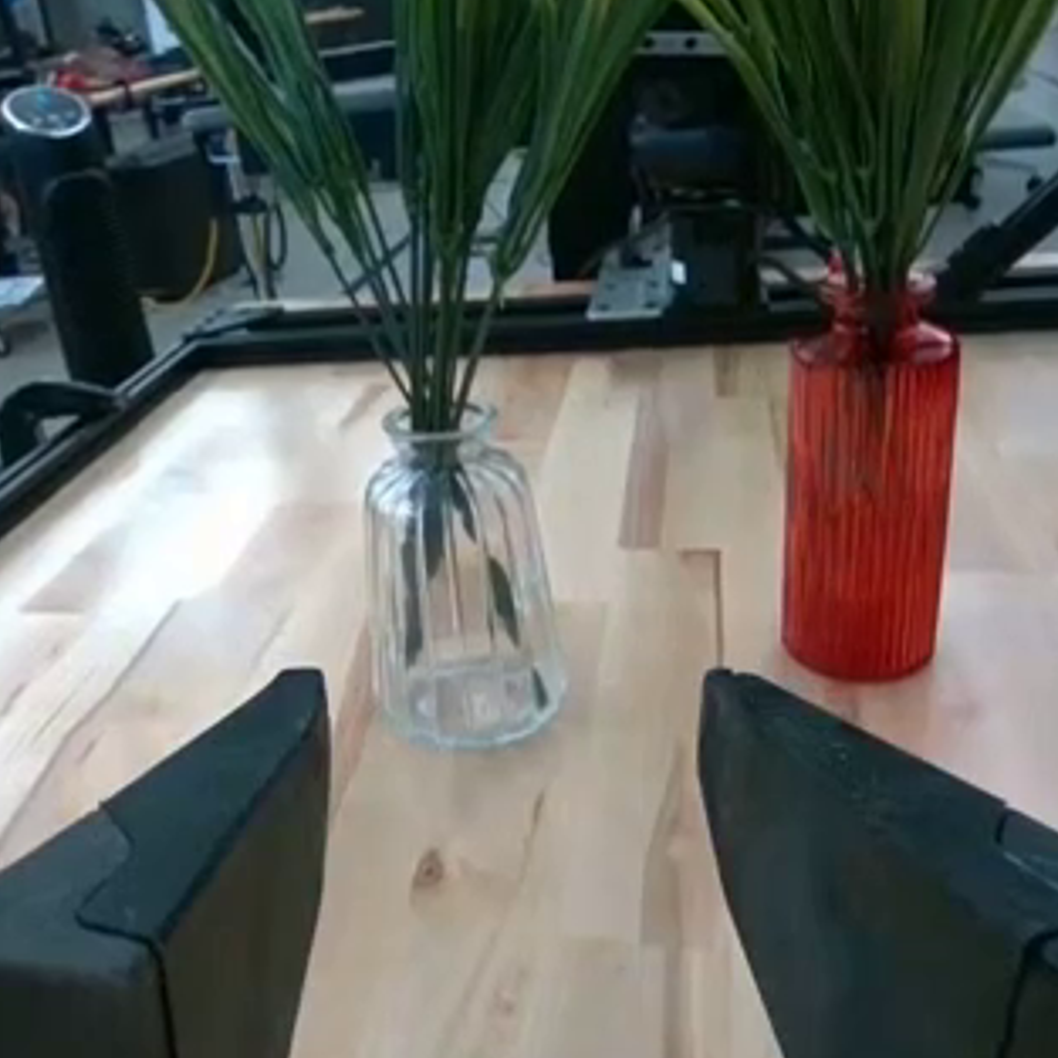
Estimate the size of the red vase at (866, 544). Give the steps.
Actual size ≈ 12.3 cm
Edge pixels: (859, 681), (878, 316)
Size in the image = √((878 - 859)² + (681 - 316)²) = 365 px
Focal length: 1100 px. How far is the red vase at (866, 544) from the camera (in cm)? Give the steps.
Distance from the camera = focal length × actual size / size in the image = 1100 × 12.3 / 365 = 37.1 cm
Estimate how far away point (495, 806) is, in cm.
34.0
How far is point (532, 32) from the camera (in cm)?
24.9
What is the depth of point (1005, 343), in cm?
64.4
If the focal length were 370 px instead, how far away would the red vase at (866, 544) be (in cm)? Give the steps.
Distance from the camera = focal length × actual size / size in the image = 370 × 12.3 / 365 = 12.5 cm
